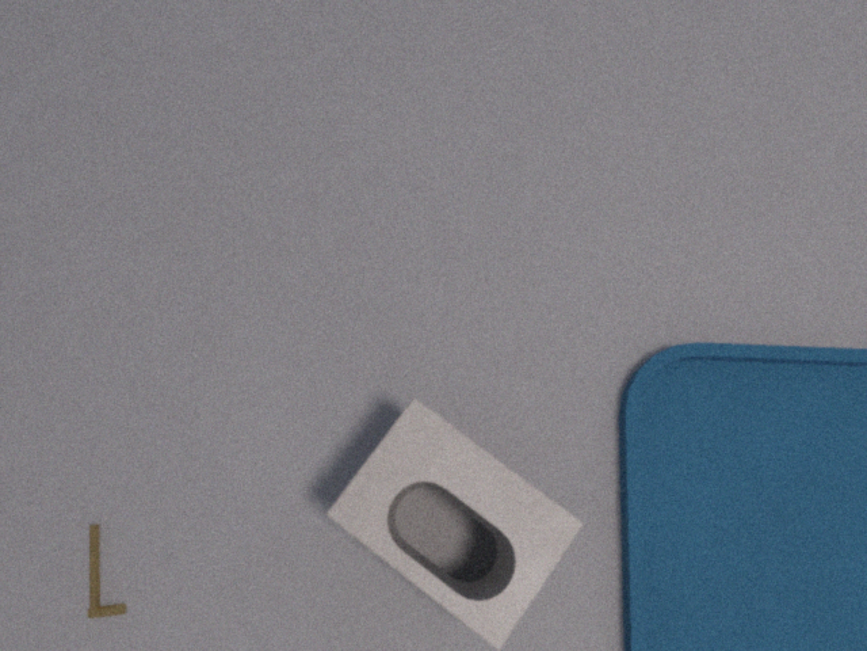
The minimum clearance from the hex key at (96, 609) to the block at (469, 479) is 8.7 centimeters.
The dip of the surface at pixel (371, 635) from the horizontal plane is 0°.
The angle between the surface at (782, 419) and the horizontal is 0°.
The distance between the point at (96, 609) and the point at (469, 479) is 15.3 centimeters.
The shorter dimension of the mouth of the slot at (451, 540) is 2.3 centimeters.
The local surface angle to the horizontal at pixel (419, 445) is 0°.
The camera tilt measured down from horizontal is 76°.
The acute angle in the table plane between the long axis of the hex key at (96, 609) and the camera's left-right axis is 83°.
